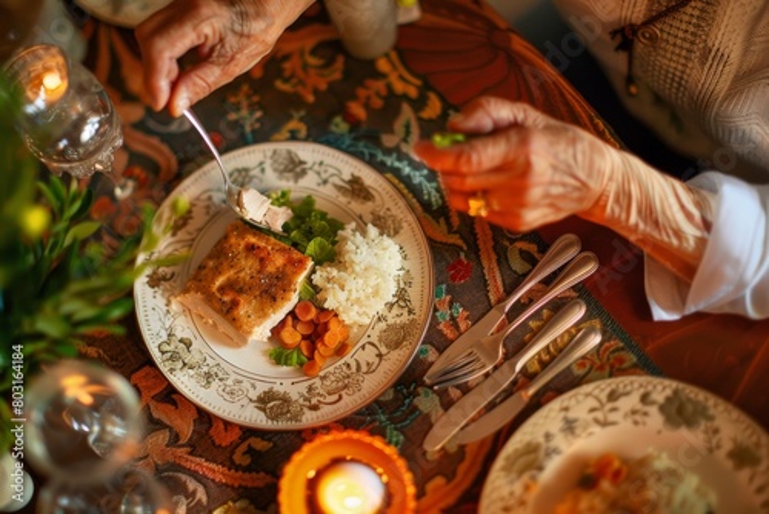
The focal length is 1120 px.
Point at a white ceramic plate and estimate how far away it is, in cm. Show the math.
Location: (251, 363)
Opposite edges: (205, 407), (371, 170)
Apparent span = sqrt((371 - 205)^2 + (407 - 170)^2) = 289 px
Physical span: about 25.8 cm
Depth = focal length * physical span / apparent span = 1120 * 25.8 / 289 = 100.0 cm
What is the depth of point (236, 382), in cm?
98.0
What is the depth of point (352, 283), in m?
0.982
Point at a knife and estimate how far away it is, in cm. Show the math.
Location: (500, 377)
Opposite edges: (423, 447), (583, 302)
Apparent span = sqrt((583 - 423)^2 + (447 - 302)^2) = 216 px
Physical span: about 18.4 cm
Depth = focal length * physical span / apparent span = 1120 * 18.4 / 216 = 95.4 cm
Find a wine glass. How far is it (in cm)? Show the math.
Location: (80, 422)
Opposite edges: (79, 360), (83, 483)
Apparent span = sqrt((83 - 79)^2 + (483 - 360)^2) = 123 px
Physical span: about 9.9 cm
Depth = focal length * physical span / apparent span = 1120 * 9.9 / 123 = 90.1 cm
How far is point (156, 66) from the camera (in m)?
0.996
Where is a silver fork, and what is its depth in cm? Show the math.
Location: (496, 342)
Opposite edges: (434, 387), (594, 256)
Apparent span = sqrt((594 - 434)^2 + (387 - 256)^2) = 207 px
Physical span: about 17.9 cm
Depth = focal length * physical span / apparent span = 1120 * 17.9 / 207 = 96.9 cm
